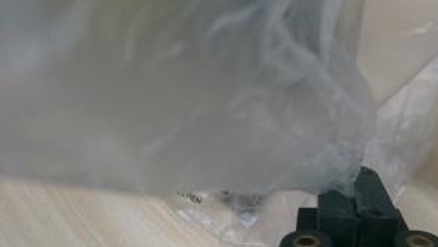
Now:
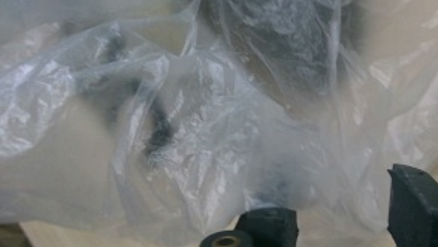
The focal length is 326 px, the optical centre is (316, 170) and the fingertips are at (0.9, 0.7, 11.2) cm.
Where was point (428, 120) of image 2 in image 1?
[410, 129]
